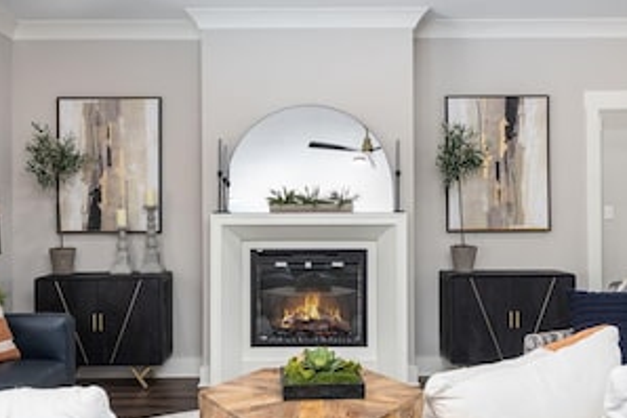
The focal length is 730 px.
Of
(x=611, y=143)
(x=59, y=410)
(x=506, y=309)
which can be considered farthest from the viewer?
(x=611, y=143)

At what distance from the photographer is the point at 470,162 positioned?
5165 mm

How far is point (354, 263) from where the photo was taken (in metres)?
5.14

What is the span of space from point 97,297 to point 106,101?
143cm

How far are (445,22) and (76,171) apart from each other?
2862 millimetres

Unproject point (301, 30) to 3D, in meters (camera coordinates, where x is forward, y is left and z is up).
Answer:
(5.07, 0.08, 1.24)

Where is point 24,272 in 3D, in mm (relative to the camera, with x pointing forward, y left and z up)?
(5314, 2097, -458)

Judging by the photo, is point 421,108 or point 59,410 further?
point 421,108

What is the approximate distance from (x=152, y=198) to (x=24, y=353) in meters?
1.79

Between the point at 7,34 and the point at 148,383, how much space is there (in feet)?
8.75

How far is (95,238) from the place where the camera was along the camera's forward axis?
5.35 meters

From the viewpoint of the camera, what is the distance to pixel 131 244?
532 cm

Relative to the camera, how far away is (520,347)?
496 centimetres

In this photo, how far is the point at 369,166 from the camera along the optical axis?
16.7 ft

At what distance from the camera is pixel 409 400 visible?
2.66 meters

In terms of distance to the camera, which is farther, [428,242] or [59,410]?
[428,242]

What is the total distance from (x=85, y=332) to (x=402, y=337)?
214 cm

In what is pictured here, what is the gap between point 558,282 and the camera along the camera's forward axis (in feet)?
16.1

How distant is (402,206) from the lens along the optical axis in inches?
200

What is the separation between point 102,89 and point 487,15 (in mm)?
2818

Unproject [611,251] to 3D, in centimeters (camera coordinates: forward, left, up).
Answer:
(592, -242, -34)

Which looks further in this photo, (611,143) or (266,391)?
(611,143)

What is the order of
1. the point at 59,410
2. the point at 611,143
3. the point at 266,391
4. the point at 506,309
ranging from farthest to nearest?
the point at 611,143
the point at 506,309
the point at 266,391
the point at 59,410
